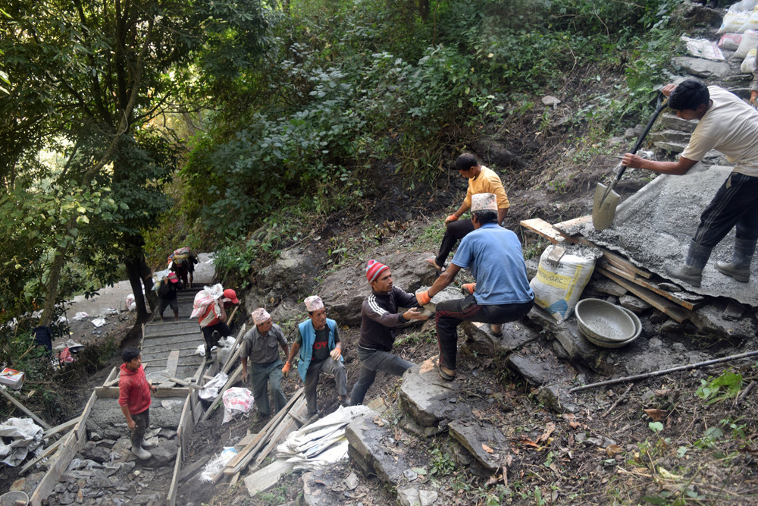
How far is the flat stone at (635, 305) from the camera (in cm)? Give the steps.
Edges: (620, 296), (647, 310)
Physical size ≈ 29.5 cm
Size in the image = √((647 - 620)² + (310 - 296)²) = 30 px
Focal length ≈ 440 px
Distance from the camera = focal length · physical size / size in the image = 440 · 29.5 / 30 = 432.7 cm
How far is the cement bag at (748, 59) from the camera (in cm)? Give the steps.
Edges: (750, 49), (748, 73)
Physical size ≈ 31.3 cm
Size in the image = √((750 - 748)² + (73 - 49)²) = 24 px
Distance from the camera = focal length · physical size / size in the image = 440 · 31.3 / 24 = 573.8 cm
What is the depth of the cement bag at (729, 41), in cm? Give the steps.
Edges: (718, 41), (741, 41)
Physical size ≈ 33.8 cm
Size in the image = 741 - 718 = 23 px
Distance from the camera = focal length · physical size / size in the image = 440 · 33.8 / 23 = 646.6 cm
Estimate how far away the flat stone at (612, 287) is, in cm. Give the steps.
Edges: (593, 282), (627, 291)
Physical size ≈ 36.0 cm
Size in the image = √((627 - 593)² + (291 - 282)²) = 35 px
Distance from the camera = focal length · physical size / size in the image = 440 · 36.0 / 35 = 452.6 cm
